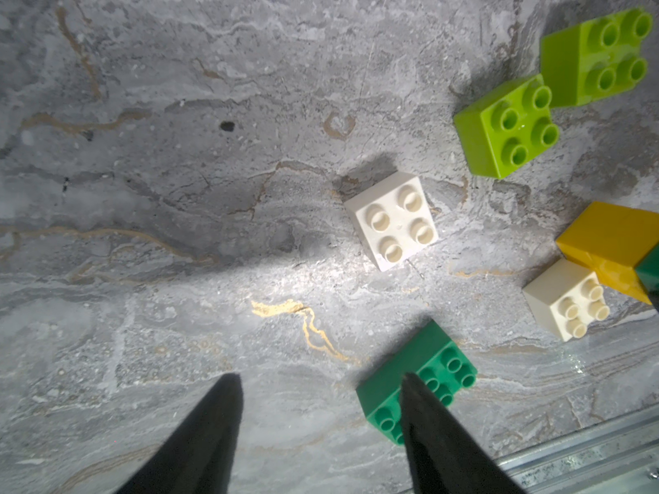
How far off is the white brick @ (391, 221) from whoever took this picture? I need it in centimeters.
Around 12.5 cm.
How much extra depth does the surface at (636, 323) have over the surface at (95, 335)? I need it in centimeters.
About 8.0 cm further away.
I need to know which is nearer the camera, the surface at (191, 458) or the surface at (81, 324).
The surface at (191, 458).
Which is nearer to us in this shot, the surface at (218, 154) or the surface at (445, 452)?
The closer one is the surface at (445, 452).
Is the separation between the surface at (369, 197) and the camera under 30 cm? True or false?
True.
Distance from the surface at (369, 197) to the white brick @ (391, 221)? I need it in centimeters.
Approximately 1.4 cm.
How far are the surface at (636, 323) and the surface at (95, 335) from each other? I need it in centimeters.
approx 34.9 cm
